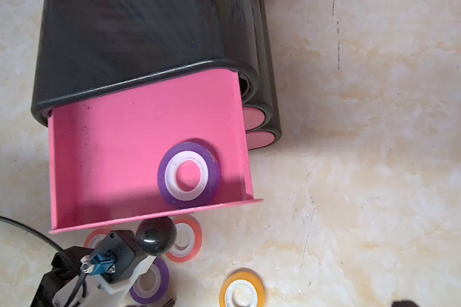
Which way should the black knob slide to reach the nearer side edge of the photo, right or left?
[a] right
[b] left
[b]
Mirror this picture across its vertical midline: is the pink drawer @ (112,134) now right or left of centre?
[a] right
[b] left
[a]
